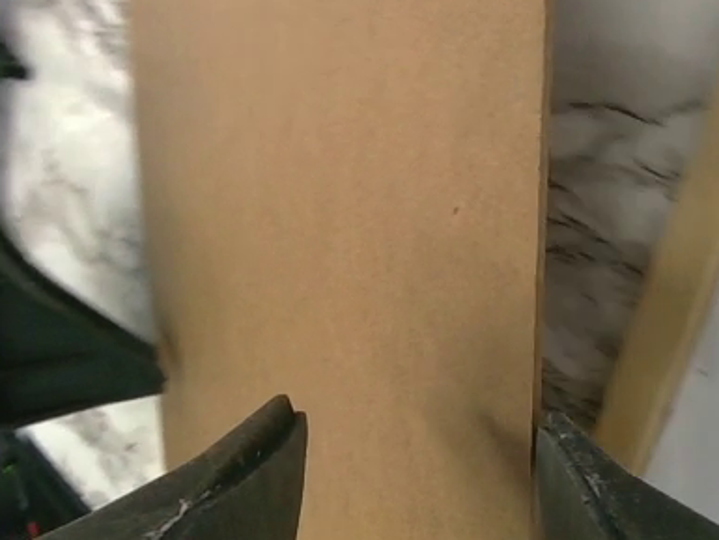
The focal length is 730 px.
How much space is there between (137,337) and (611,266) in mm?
264

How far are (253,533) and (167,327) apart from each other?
0.929 feet

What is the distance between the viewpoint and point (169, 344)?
0.391 metres

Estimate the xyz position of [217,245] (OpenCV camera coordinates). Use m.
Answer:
(-0.060, -0.010, 0.325)

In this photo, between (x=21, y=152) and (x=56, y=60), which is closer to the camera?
(x=56, y=60)

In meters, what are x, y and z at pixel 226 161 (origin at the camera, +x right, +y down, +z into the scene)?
(-0.053, -0.043, 0.308)

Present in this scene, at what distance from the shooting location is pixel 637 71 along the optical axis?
0.201m

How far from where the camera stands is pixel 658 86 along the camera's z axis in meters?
0.197

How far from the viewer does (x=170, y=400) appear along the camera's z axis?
0.398 m

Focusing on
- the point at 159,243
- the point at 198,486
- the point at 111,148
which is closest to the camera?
the point at 198,486

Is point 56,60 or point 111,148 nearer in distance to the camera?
point 111,148

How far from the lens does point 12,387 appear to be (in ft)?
1.088

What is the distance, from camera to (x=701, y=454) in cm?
19.7

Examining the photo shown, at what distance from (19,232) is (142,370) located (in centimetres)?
22.1

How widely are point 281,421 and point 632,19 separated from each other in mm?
146

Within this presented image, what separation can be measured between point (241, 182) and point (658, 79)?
0.164m

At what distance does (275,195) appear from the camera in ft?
0.905

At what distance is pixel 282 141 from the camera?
267mm

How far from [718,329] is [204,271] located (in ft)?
0.738

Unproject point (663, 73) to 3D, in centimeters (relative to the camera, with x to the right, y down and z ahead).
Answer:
(8.3, -5.4, 19.6)

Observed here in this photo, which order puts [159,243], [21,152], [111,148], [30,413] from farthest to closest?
[21,152] > [111,148] > [159,243] > [30,413]

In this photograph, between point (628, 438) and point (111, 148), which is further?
point (111, 148)

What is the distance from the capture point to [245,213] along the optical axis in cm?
29.9
